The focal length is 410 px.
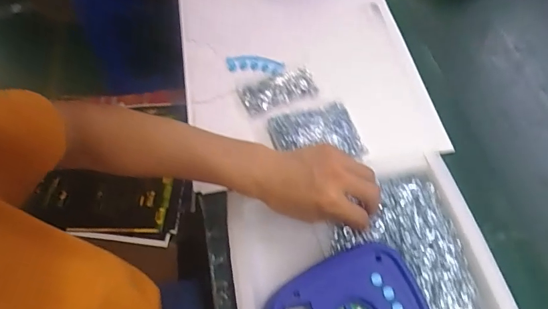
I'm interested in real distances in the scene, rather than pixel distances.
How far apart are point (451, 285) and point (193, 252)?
0.640 m

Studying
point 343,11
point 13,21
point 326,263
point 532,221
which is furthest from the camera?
point 13,21

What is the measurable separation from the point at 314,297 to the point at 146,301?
209mm

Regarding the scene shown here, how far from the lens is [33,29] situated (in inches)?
77.70

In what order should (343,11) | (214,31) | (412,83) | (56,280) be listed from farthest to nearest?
(214,31)
(343,11)
(412,83)
(56,280)

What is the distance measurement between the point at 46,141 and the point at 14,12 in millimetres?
1946

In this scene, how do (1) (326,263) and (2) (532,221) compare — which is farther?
(2) (532,221)

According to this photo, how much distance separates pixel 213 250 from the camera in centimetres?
53.8

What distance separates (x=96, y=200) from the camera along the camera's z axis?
103.3 cm

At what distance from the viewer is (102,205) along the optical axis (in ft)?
3.403

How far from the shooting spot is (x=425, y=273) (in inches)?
18.80

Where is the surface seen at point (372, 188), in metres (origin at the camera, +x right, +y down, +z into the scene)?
(0.113, 0.039, 0.467)

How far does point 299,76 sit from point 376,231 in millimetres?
283

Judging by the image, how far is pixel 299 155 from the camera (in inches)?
19.22

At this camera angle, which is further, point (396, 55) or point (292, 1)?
point (292, 1)

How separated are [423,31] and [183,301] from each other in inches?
26.87

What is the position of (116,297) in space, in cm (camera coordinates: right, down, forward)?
(-17.3, 15.7, 45.4)

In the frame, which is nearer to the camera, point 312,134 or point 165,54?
point 312,134

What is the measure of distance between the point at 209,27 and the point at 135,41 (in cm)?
82.9

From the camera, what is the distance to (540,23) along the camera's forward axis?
0.747m

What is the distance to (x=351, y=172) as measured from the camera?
46.3 cm

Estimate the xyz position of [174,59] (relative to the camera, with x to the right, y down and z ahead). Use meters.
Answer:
(-0.391, -0.373, 1.636)

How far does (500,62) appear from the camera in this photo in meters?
0.683
